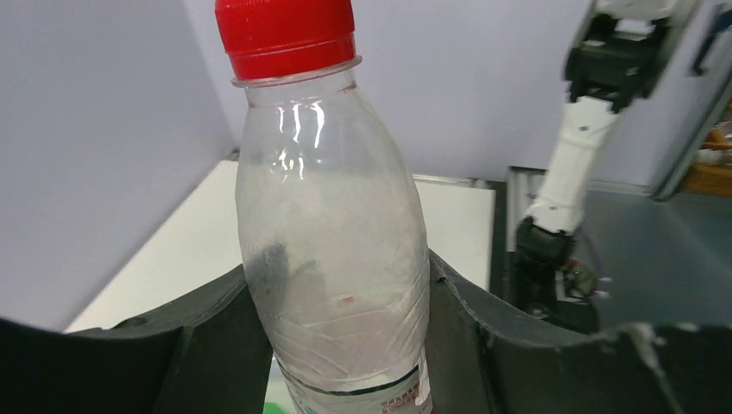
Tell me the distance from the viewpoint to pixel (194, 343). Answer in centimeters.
7.0 centimeters.

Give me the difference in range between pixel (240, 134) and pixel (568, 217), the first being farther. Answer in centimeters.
52.7 centimeters.

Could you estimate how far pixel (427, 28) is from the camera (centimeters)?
71.6 centimeters.

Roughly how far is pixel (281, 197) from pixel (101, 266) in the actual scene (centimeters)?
79.7 centimeters.

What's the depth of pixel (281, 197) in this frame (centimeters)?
8.7 centimeters.

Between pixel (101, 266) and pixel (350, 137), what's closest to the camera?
Pixel (350, 137).

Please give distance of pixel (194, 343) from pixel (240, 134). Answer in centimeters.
104.9 centimeters.

